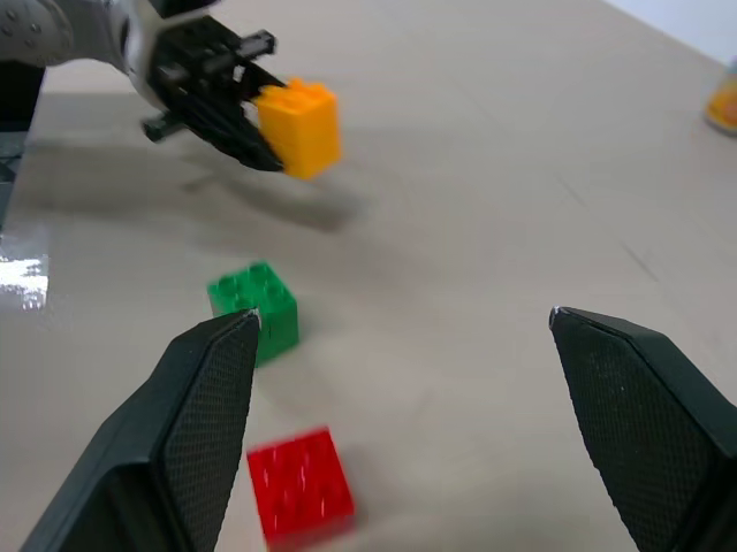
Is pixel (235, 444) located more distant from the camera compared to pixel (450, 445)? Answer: No
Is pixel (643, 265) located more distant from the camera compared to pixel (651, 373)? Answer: Yes
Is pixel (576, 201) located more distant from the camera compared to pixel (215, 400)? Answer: Yes
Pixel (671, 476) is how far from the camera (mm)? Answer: 64 millimeters
